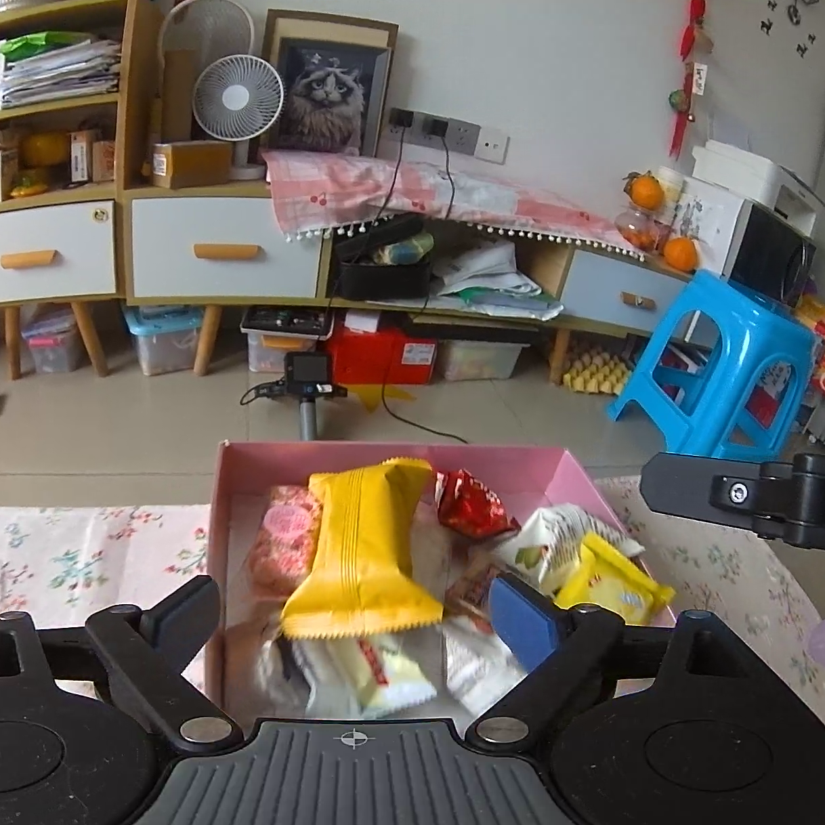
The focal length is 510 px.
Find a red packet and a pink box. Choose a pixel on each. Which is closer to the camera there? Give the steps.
Red packet: at (474, 506), depth: about 30.9 cm
Pink box: at (572, 471), depth: about 34.5 cm
Compare the depths: 30.9 < 34.5
Answer: red packet
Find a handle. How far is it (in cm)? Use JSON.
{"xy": [308, 386], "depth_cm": 85.6}
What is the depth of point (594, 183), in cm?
111.2
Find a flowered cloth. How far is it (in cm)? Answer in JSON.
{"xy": [17, 562], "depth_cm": 25.8}
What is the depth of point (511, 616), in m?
0.12
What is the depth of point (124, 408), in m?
0.92
